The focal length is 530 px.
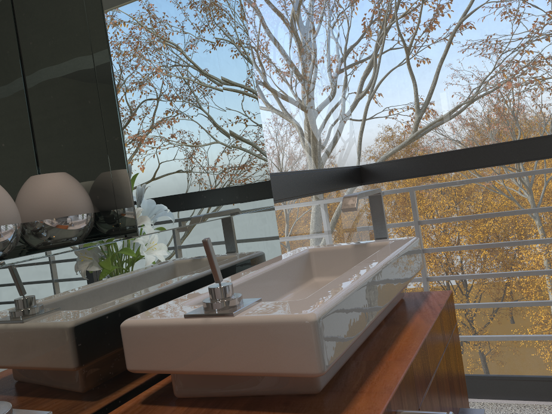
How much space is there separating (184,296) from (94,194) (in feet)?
0.87

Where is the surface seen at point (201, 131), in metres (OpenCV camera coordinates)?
(-0.17, -0.17, 1.22)

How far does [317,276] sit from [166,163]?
1.86ft

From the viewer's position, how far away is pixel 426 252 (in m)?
6.80

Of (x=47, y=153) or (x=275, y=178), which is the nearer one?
(x=47, y=153)

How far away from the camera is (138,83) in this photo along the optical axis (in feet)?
3.42

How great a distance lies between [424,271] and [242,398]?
5.83 m

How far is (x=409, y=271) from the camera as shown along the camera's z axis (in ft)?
4.03

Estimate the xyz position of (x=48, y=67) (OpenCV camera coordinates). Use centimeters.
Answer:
(-46, -28, 105)

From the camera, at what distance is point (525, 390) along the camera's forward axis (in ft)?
7.32

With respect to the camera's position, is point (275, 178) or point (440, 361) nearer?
point (440, 361)

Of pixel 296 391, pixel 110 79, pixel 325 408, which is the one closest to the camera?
pixel 325 408

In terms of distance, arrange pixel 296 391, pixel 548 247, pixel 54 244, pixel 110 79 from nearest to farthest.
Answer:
1. pixel 296 391
2. pixel 54 244
3. pixel 110 79
4. pixel 548 247

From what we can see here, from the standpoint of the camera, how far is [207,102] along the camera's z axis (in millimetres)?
1261

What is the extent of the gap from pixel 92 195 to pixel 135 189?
10 centimetres

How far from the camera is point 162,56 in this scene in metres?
1.13

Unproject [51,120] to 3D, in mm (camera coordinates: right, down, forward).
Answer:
(-452, -175, 1063)

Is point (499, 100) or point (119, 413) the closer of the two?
point (119, 413)

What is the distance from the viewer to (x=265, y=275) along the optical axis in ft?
3.97

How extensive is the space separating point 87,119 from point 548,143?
1.81 metres

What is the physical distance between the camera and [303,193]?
1.81 meters

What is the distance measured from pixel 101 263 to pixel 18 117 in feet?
1.24

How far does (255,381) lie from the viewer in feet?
2.79
